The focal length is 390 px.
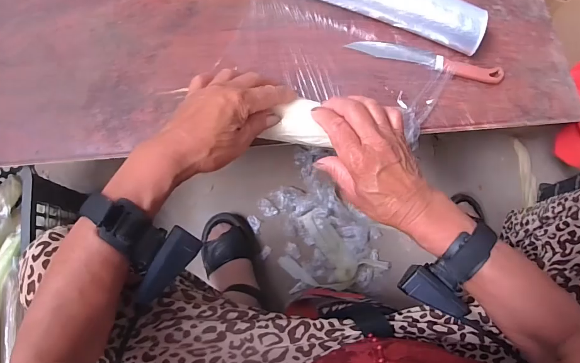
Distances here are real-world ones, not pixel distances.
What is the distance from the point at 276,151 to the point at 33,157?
0.428 metres

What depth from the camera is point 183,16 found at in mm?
461

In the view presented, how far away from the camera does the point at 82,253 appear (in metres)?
0.248

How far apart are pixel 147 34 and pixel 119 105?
4.02 inches

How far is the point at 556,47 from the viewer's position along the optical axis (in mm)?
441

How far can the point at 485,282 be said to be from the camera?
30.7cm

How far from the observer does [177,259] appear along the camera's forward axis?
1.025 feet

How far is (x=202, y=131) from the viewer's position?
1.026 feet

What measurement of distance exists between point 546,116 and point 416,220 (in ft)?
0.881

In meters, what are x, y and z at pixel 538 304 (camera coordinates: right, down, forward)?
(0.210, 0.111, 0.271)

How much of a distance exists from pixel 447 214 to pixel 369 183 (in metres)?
0.078

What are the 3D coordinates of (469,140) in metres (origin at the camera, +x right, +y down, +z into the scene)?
(0.358, -0.077, 0.709)

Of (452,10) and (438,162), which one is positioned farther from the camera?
(438,162)

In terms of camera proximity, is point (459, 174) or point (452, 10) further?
point (459, 174)

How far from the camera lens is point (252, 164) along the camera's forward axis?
71.8 centimetres

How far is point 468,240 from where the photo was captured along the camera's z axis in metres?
0.316

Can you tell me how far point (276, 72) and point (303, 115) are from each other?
88 mm

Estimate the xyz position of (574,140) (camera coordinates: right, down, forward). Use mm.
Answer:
(482, -59, 526)

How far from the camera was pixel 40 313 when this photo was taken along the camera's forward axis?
0.223 m

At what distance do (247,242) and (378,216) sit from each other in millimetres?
358
